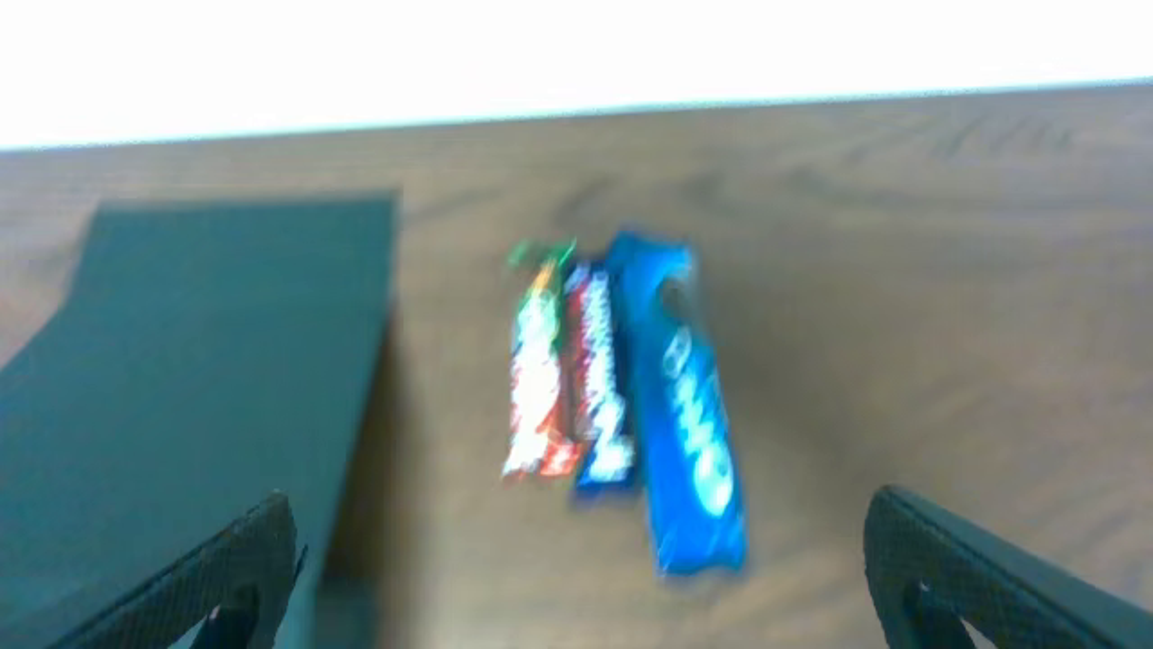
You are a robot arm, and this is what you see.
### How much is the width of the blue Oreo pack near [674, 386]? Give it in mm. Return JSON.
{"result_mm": 46}

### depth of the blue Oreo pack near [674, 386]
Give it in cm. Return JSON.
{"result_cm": 29.8}

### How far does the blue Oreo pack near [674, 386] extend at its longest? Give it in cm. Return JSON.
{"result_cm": 17.2}

